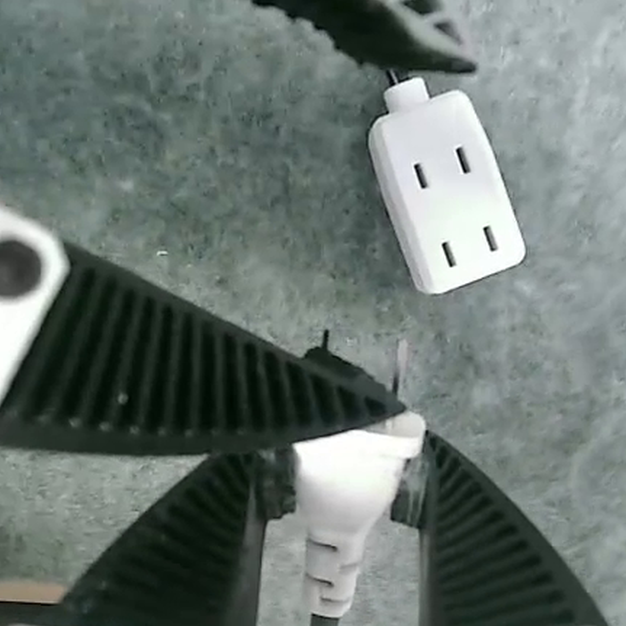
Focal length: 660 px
Roughly how long would you say the outlet is? (in centimeters)
Answer:
6.1
Which one is farther, camera-wise: the white two-prong plug or the outlet?
Answer:
outlet
The outlet: how wide? (in centimeters)
Answer:
3.3
